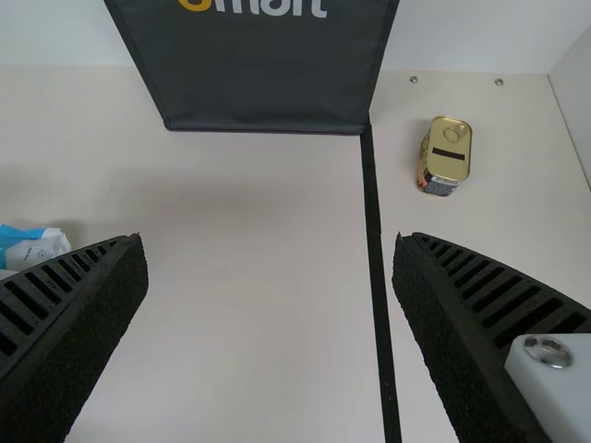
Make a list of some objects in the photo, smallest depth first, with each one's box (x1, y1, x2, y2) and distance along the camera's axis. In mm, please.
- blue and white packet: [0, 224, 71, 272]; 383 mm
- gold tin can: [417, 116, 472, 197]; 470 mm

